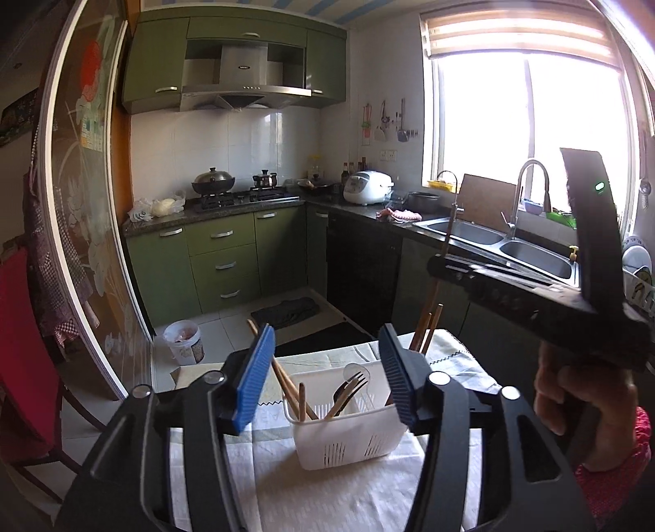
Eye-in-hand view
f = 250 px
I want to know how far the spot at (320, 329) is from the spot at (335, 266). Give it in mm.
431 mm
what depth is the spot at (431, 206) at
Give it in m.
1.395 m
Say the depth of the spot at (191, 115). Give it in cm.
150.5 cm
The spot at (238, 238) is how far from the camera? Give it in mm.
1575 mm
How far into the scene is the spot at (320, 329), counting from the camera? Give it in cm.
165.7 cm
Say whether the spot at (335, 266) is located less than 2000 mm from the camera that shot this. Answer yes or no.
yes
